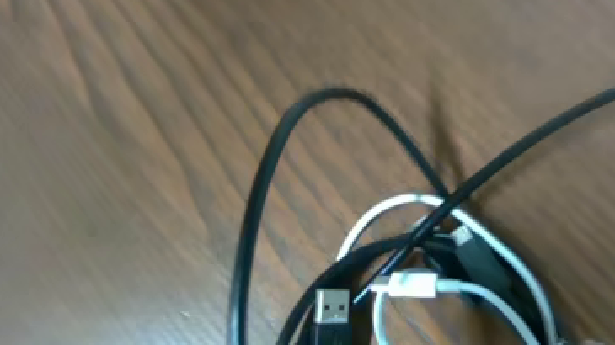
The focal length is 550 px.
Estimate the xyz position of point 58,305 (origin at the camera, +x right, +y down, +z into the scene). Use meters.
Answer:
(-0.106, 0.057, 0.236)

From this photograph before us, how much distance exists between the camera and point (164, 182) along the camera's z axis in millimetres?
246

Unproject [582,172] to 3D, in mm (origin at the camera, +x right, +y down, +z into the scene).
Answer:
(113, 0, 217)

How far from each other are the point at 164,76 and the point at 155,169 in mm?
45

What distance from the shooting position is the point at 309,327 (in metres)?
0.208

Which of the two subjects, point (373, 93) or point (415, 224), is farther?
point (373, 93)

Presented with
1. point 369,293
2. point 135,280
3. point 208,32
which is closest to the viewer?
point 369,293

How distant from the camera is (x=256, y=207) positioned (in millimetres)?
234

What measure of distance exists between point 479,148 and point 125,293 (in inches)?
6.33

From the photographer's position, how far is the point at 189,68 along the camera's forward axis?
0.862ft

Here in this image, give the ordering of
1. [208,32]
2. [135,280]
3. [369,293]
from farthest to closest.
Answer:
[208,32]
[135,280]
[369,293]

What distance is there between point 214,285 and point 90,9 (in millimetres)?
154

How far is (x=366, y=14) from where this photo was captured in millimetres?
257

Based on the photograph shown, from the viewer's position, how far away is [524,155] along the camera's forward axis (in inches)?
8.77

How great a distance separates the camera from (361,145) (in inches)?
9.30

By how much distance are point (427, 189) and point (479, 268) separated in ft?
0.134

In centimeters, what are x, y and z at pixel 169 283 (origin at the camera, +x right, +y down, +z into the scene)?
(-5.7, 4.7, 23.1)

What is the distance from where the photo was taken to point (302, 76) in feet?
0.825

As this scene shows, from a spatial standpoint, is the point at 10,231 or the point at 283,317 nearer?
the point at 283,317

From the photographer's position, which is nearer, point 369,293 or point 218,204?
point 369,293

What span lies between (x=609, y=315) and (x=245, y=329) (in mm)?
142

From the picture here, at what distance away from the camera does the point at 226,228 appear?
234 millimetres

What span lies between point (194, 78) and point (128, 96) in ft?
0.105
